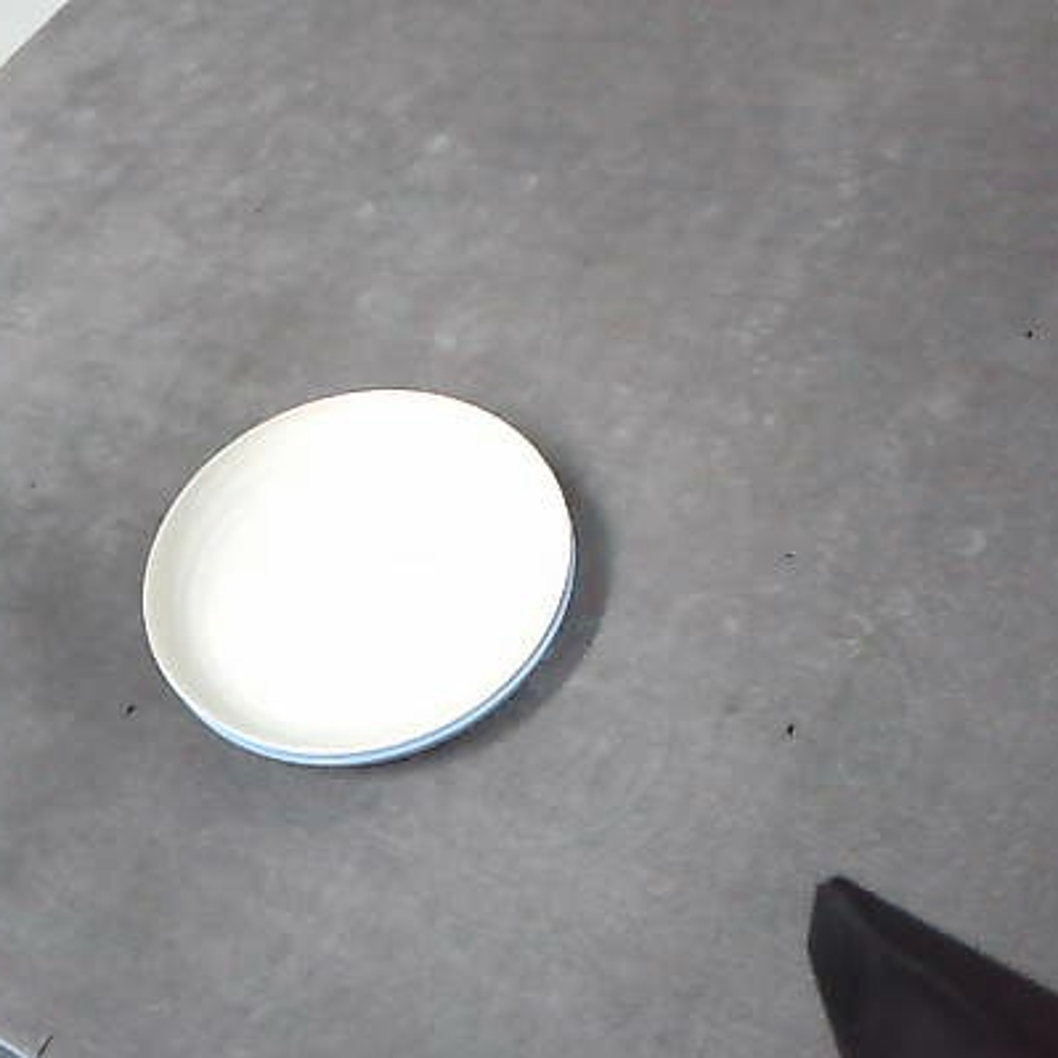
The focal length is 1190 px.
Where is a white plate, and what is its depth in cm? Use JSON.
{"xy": [356, 568], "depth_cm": 57.2}
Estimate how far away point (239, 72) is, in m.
0.857
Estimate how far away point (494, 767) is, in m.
0.510
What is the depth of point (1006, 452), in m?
0.528
